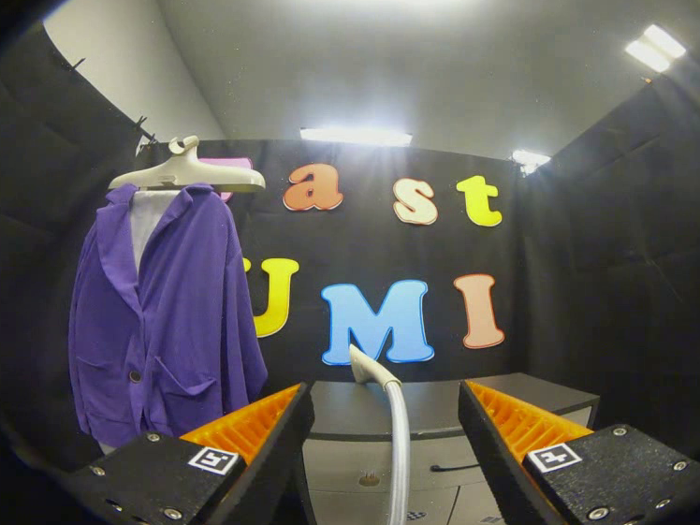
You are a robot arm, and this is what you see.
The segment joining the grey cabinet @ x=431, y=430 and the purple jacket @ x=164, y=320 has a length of 0.443 meters.
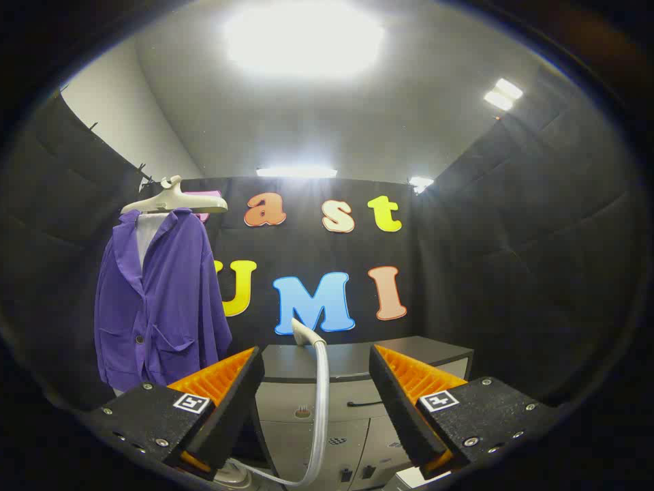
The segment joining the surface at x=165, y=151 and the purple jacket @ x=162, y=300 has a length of 2.815 meters.
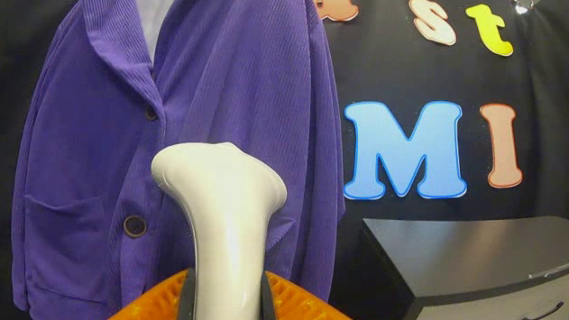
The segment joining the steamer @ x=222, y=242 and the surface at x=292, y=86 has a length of 0.183 meters.
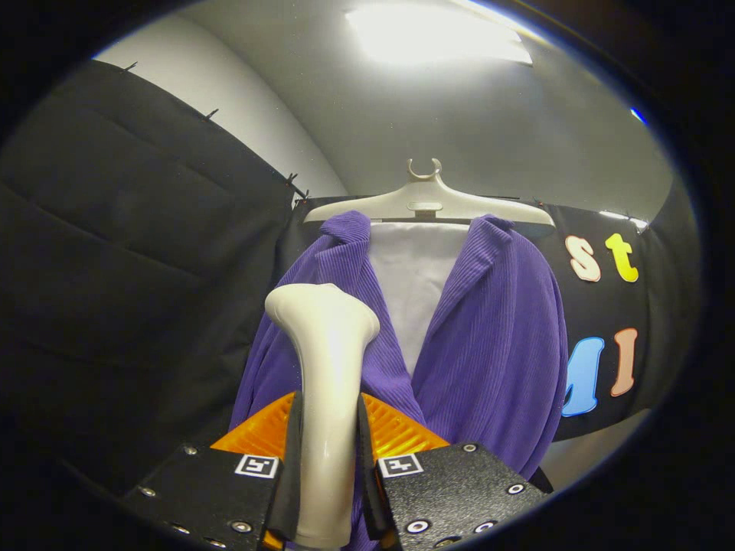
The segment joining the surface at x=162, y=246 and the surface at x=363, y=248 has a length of 0.637 meters.
